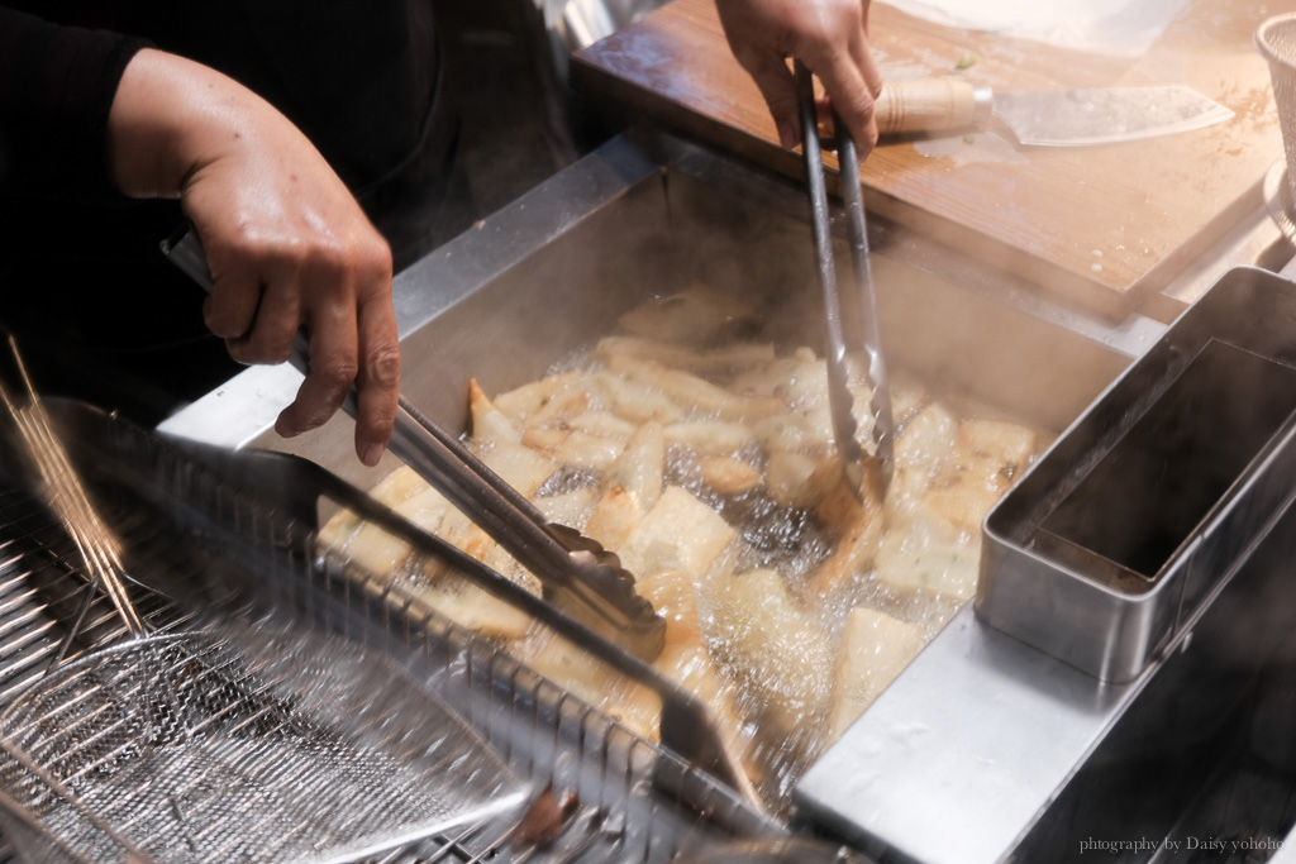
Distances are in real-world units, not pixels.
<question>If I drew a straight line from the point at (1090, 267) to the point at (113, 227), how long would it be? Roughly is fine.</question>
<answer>From the point at (1090, 267) to the point at (113, 227) it is 56 cm.</answer>
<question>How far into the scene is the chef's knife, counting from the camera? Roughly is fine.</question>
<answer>Measured from the camera, the chef's knife is 90 cm away.</answer>
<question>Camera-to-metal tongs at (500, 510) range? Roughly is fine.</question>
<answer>In camera coordinates, the metal tongs at (500, 510) have a depth of 66 cm.</answer>
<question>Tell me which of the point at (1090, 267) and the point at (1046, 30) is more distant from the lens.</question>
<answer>Of the two, the point at (1090, 267) and the point at (1046, 30), the farther is the point at (1046, 30).</answer>
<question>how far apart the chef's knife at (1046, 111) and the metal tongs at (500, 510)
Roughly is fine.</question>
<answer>The distance separating the chef's knife at (1046, 111) and the metal tongs at (500, 510) is roughly 45 cm.</answer>
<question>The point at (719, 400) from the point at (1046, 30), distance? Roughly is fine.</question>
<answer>A string stretched from the point at (719, 400) to the point at (1046, 30) would measure 36 cm.</answer>
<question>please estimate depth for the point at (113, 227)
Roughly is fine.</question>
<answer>In camera coordinates, the point at (113, 227) has a depth of 87 cm.</answer>
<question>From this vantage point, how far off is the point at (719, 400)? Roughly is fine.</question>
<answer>The point at (719, 400) is at a depth of 88 cm.</answer>
